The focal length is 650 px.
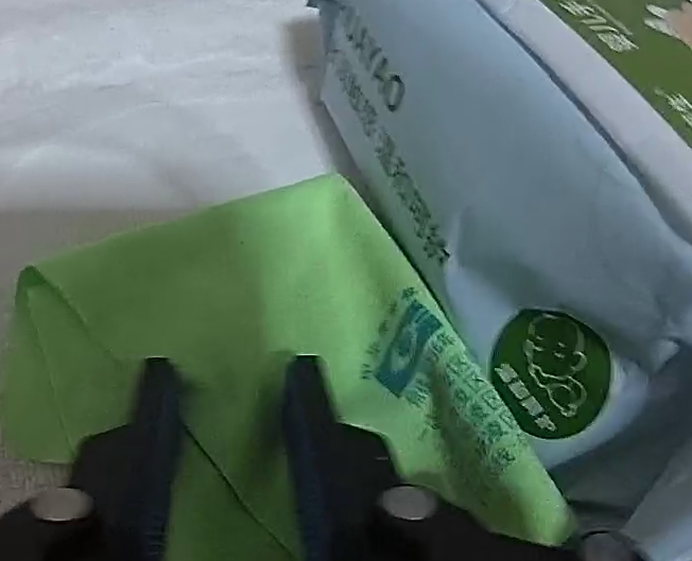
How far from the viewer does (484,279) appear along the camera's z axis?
0.381 ft

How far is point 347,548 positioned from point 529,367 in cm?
4.8

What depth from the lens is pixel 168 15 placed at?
0.194 metres

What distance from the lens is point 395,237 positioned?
14.0 cm

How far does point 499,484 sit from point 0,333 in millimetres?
104

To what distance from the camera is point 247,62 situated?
186 mm

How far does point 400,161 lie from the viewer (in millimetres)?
135

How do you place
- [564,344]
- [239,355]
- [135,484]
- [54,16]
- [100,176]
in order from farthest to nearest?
[54,16] → [100,176] → [239,355] → [564,344] → [135,484]

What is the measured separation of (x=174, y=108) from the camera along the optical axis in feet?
0.557

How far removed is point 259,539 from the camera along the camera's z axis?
0.371ft

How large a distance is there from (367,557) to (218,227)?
8.4 centimetres

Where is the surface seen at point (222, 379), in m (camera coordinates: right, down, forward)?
(-0.024, 0.019, 0.125)

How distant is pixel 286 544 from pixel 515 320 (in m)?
0.057

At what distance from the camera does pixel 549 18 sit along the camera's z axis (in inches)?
4.30

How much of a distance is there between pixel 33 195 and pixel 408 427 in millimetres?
104

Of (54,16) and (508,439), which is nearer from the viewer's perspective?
(508,439)

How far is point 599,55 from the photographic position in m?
0.102

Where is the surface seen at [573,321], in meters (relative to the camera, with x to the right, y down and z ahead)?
(0.037, 0.007, 0.102)

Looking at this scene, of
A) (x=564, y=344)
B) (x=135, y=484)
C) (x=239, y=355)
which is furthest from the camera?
(x=239, y=355)

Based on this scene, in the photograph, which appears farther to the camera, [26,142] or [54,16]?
[54,16]

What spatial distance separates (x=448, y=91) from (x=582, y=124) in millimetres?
31

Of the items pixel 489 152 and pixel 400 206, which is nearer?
pixel 489 152

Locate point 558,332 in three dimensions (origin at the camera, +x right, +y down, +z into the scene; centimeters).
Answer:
(3.6, 0.9, 10.5)
